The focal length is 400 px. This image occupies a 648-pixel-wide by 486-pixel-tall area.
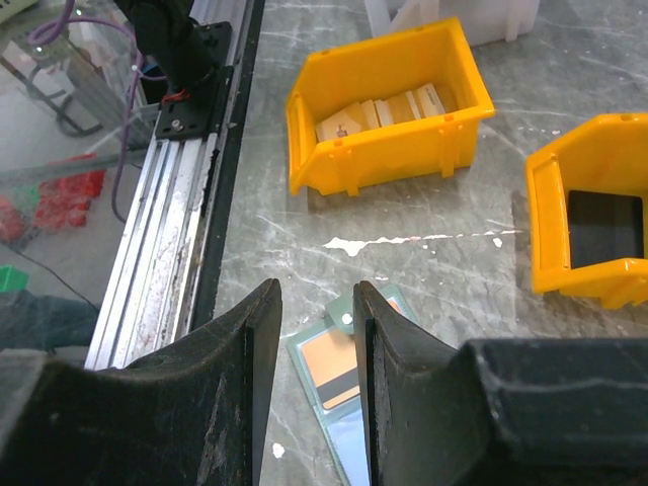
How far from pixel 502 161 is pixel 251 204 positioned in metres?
0.249

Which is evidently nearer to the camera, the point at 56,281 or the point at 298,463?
the point at 298,463

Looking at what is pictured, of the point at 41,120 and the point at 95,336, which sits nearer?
the point at 95,336

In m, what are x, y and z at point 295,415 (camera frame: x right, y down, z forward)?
(-0.029, 0.138, 0.311)

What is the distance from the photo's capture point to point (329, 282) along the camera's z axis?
35.4cm

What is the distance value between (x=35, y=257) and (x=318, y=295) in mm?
1409

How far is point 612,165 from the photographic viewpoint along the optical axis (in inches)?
12.07

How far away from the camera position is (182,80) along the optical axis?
48.1cm

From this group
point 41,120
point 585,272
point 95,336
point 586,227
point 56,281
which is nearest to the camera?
point 585,272

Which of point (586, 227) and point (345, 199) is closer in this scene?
point (586, 227)

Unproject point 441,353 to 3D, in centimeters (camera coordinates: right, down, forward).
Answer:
(2.2, 2.2, 7.8)

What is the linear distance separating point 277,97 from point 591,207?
1.142ft

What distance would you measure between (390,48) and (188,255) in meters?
0.280

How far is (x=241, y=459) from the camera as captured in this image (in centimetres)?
9.6

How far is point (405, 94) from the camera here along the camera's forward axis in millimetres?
406

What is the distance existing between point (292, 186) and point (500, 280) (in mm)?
198

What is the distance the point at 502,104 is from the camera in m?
0.398

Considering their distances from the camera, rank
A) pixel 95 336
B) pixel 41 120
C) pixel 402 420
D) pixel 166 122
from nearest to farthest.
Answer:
1. pixel 402 420
2. pixel 95 336
3. pixel 166 122
4. pixel 41 120

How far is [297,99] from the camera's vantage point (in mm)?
401

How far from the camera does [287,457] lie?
29.9 cm

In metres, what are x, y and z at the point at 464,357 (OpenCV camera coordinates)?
(0.014, 0.012, 0.041)

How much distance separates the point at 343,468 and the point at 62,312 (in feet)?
3.442

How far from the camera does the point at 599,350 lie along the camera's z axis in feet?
0.125
